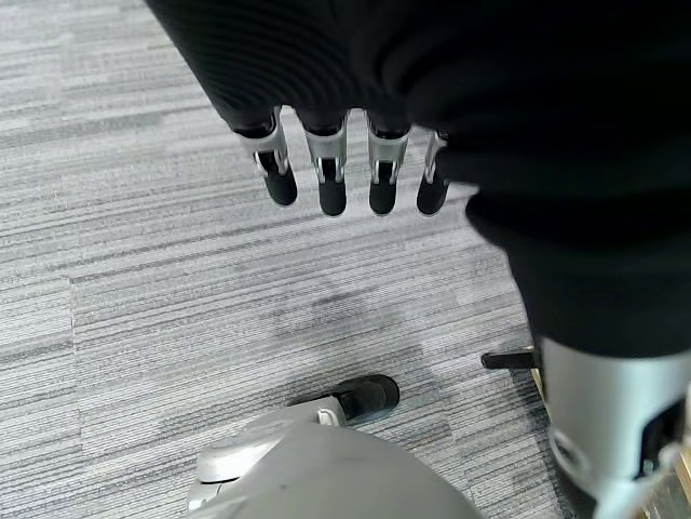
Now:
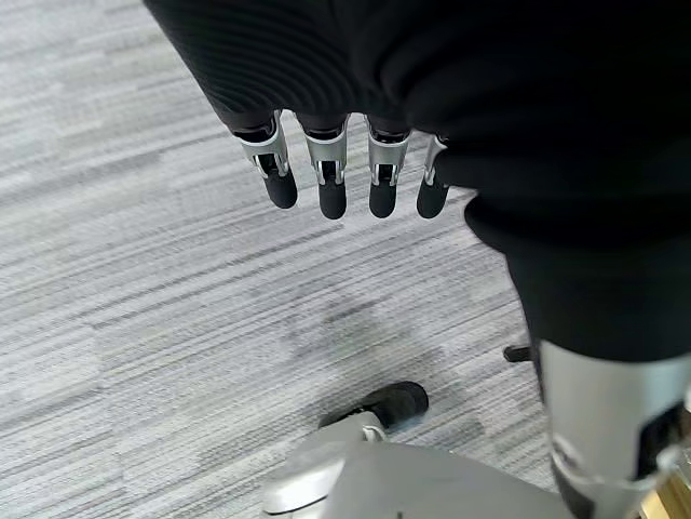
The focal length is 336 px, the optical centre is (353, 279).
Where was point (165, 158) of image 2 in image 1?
[167, 121]
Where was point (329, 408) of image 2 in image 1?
[299, 391]
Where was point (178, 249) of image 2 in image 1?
[168, 213]
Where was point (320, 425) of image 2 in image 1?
[285, 406]
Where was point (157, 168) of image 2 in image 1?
[157, 129]
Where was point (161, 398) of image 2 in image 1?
[130, 360]
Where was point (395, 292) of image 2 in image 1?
[382, 285]
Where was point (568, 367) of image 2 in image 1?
moved
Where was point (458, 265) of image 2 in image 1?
[448, 266]
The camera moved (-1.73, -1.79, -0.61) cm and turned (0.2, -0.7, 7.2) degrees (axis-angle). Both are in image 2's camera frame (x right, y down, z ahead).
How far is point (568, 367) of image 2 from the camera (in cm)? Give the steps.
Match in image 1: it moved, so can't triangulate
Depth by eye ~ 8.5 cm
